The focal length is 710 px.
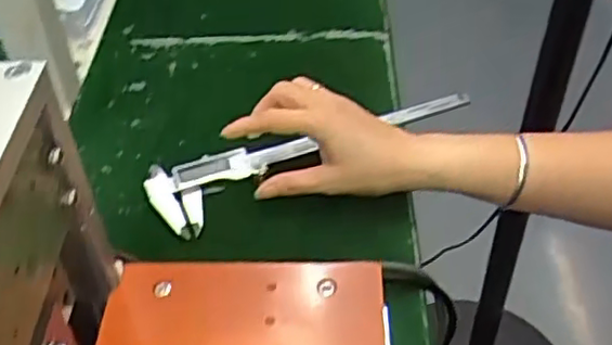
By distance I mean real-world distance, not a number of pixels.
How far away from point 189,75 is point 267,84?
3.10 inches

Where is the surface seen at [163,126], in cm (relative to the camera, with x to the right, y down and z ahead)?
(-12.9, -4.1, 63.6)

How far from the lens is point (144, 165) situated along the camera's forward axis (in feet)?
1.97

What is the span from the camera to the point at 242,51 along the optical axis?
0.71 m

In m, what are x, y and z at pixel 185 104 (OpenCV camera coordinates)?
(-0.112, -0.063, 0.659)

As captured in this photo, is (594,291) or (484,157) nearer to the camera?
(484,157)

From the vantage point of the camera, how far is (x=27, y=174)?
0.29 metres

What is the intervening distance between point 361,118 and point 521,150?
0.12 metres

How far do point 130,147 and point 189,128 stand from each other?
55 mm

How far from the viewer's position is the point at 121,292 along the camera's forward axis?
14.35 inches

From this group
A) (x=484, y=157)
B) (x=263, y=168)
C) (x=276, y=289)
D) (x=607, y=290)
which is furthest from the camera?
(x=607, y=290)

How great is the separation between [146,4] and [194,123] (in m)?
0.24

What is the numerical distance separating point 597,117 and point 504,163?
33.6 cm

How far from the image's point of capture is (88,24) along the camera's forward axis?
2.435 ft

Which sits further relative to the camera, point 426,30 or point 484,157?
point 426,30

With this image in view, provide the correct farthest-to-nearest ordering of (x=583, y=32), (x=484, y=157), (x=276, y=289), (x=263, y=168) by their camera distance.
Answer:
1. (x=583, y=32)
2. (x=263, y=168)
3. (x=484, y=157)
4. (x=276, y=289)

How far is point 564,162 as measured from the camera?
505 mm

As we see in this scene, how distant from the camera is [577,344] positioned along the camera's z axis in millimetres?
1074

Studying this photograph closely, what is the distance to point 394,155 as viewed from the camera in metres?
0.53

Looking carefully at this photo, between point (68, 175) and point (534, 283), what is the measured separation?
86.0 centimetres

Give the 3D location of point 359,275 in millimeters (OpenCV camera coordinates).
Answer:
(27, 53, 369)

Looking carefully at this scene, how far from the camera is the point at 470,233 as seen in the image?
1040 millimetres
